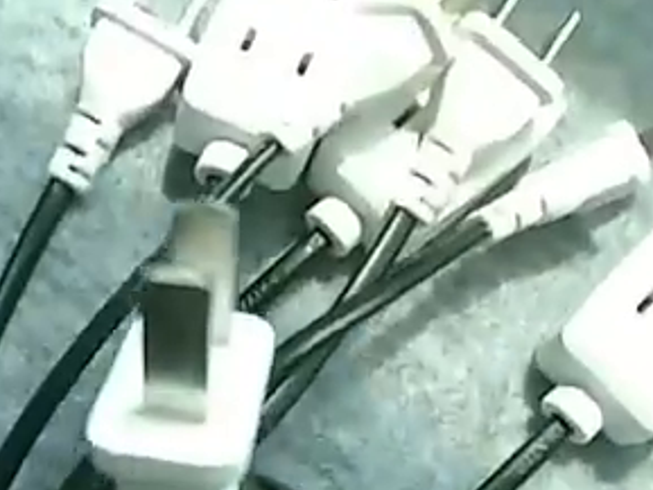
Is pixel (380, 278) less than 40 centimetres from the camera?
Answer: yep
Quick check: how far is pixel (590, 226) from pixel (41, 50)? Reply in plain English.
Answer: Straight line: 12.6 centimetres.
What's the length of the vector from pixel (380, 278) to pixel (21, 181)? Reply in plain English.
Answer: 7.6 centimetres
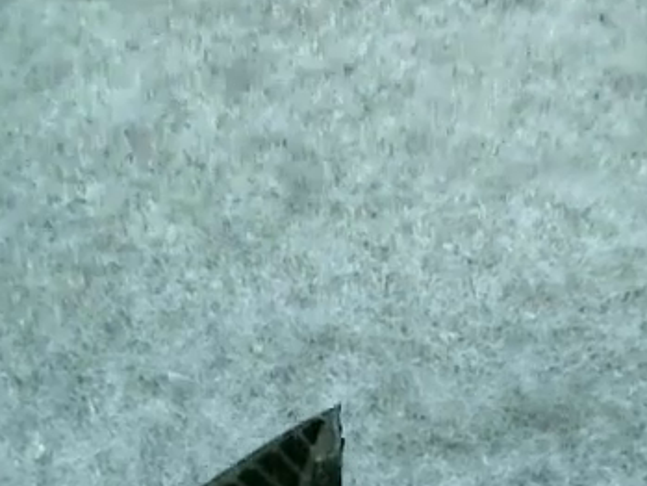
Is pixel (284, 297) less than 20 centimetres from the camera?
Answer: yep
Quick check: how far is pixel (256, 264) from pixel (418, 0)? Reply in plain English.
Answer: Straight line: 6.5 centimetres.
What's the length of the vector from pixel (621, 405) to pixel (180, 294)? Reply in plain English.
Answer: 8.7 centimetres
